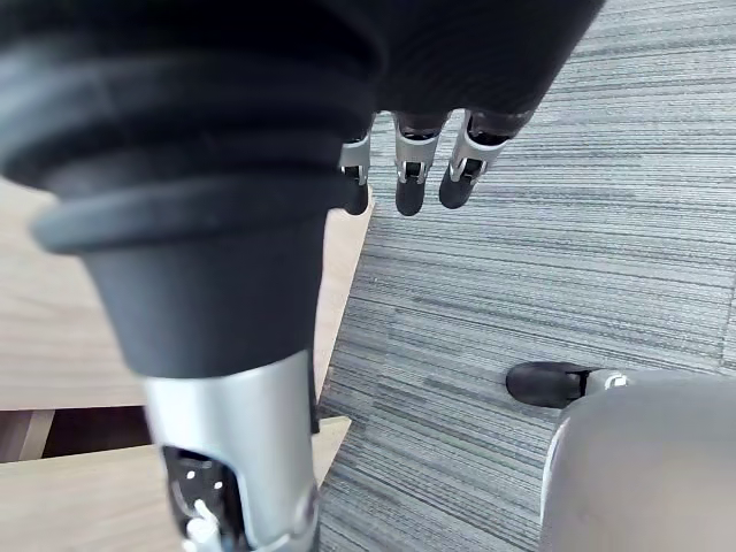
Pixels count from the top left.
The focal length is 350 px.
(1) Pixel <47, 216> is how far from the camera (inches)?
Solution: Approximately 1.9 inches
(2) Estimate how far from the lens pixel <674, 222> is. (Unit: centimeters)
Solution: Approximately 50.3 centimeters
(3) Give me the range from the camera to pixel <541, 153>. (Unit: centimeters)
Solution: Approximately 61.9 centimeters
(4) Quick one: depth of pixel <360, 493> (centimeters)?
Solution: Approximately 62.3 centimeters
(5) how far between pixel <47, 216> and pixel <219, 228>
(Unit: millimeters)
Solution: Approximately 25 millimeters
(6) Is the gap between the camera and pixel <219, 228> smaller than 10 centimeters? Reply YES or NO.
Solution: YES
